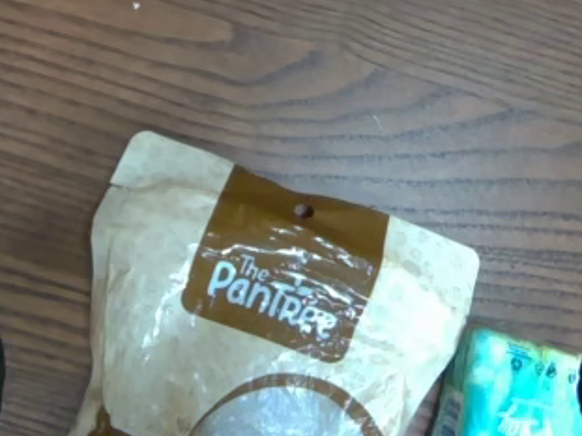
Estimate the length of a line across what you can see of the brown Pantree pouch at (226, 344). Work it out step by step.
True span ≈ 13.3 cm
Opposite edges: (92, 298), (414, 409)
Span in the image = sqrt((414 - 92)^2 + (409 - 298)^2) = 341 px
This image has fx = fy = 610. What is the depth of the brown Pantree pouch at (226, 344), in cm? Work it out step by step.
Distance = focal length * true span / span in the image = 610 * 13.3 / 341 = 23.8 cm
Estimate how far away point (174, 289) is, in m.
0.221
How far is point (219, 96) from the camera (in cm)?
26.7
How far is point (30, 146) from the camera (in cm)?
25.5
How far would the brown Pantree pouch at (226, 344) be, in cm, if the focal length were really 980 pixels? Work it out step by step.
Distance = focal length * true span / span in the image = 980 * 13.3 / 341 = 38.2 cm
